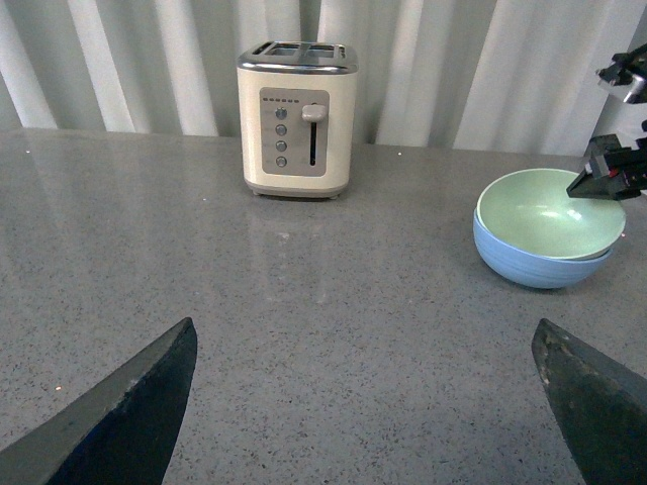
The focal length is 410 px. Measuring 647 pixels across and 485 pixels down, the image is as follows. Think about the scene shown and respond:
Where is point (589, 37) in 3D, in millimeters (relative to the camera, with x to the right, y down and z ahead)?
(454, -359, 680)

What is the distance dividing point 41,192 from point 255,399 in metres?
0.491

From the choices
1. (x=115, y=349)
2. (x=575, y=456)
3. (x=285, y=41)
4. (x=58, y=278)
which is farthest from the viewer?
(x=285, y=41)

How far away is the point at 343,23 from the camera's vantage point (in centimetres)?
66.6

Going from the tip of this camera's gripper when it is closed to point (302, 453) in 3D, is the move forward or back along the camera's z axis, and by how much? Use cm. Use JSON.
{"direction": "forward", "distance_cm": 15.7}

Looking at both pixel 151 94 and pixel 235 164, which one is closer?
pixel 235 164

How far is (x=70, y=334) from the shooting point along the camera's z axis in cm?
33.8

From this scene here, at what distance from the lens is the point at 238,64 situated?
47.9 cm

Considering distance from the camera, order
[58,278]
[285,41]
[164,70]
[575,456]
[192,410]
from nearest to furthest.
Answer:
[575,456] < [192,410] < [58,278] < [285,41] < [164,70]

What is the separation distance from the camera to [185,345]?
9.2cm

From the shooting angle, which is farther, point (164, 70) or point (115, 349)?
point (164, 70)

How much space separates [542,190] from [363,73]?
41.8 cm

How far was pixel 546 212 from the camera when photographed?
45.8cm

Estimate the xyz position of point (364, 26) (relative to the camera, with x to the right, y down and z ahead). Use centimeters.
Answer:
(7.0, -37.8, 68.3)

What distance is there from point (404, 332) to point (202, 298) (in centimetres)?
19.1

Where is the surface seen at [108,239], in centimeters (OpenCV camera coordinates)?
(-25.1, -1.0, 46.9)

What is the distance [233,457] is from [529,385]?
0.742 ft

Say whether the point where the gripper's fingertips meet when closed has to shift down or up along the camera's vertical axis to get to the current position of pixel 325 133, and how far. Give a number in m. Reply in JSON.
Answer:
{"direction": "up", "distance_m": 0.164}

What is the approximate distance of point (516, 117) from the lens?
76.5cm

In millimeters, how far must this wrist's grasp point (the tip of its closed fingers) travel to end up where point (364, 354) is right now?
242

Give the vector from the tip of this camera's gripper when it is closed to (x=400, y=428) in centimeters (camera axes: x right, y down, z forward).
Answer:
(4.4, 10.3, 17.4)

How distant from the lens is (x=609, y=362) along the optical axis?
0.082m

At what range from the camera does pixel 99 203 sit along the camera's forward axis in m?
0.547

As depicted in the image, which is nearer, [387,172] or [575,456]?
[575,456]

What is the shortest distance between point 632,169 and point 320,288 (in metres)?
0.306

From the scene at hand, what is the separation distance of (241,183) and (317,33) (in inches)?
11.84

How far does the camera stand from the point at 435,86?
0.727 meters
